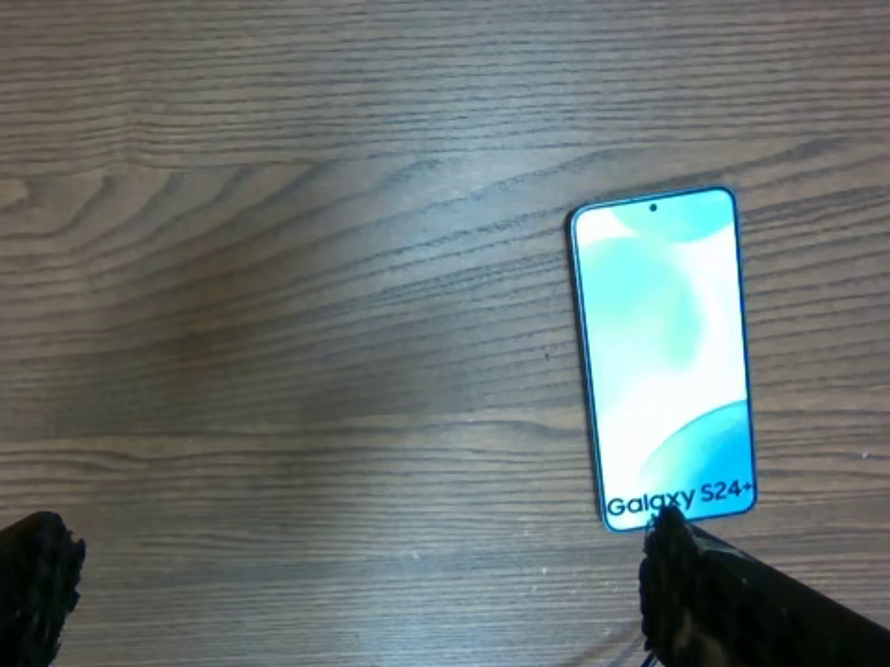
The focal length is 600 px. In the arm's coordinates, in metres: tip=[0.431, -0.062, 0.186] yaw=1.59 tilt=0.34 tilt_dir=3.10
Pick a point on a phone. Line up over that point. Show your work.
Phone: pixel (655, 243)
Going straight down, the gripper lands at: (355, 360)
Error right in the image: about 0.136 m
Error up in the image: about 0.057 m
Image right, in the arm's axes = (cos(yaw), sin(yaw)) = (cos(1.59), sin(1.59)) = (-0.019, 1.000)
Image up, in the arm's axes = (-sin(yaw), cos(yaw)) = (-1.000, -0.019)
Move = error right * image right + error up * image up = 0.136 * (-0.019, 1.000) + 0.057 * (-1.000, -0.019) = (-0.060, 0.135) m
New position = tip + move = (0.431, -0.062) + (-0.060, 0.135) = (0.371, 0.073) m
Length of the move = sqrt((-0.060)^2 + 0.135^2) = 0.148 m
Already lined up (within 0.02 m)? 0.148 >= 0.02, so no
